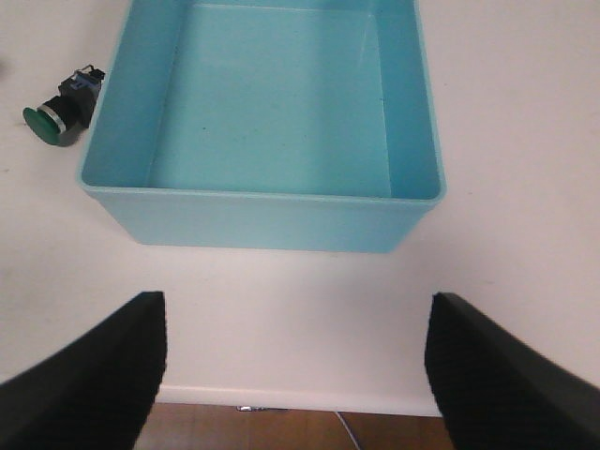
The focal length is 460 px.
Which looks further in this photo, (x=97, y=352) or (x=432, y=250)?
(x=432, y=250)

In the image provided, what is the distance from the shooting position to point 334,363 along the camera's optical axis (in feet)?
1.143

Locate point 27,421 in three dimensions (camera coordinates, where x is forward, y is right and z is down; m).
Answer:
(0.061, -0.036, 0.027)

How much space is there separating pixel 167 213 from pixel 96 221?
10.6 cm

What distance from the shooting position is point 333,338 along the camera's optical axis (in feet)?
1.170

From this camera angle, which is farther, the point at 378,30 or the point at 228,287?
the point at 378,30

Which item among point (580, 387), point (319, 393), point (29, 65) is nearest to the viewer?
point (580, 387)

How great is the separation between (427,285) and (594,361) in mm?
137

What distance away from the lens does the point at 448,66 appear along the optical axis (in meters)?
0.498

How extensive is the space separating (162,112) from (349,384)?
29.7 cm

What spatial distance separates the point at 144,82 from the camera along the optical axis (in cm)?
40.2

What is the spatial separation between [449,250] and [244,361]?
194mm

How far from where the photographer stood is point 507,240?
0.404 metres

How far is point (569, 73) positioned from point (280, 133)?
0.324m

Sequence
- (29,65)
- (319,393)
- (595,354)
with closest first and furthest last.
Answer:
(319,393), (595,354), (29,65)

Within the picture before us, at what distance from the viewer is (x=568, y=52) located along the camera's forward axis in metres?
0.517

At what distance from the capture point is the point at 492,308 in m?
0.375

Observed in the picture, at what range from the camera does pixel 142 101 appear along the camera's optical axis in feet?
1.296

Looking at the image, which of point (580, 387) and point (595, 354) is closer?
point (580, 387)

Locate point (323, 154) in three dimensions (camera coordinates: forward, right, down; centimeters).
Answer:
(43.0, 2.5, -5.6)

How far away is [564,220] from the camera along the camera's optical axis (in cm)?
41.6

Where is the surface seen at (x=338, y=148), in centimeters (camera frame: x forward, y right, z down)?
(43.4, 3.9, -6.2)

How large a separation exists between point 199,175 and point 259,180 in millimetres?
54
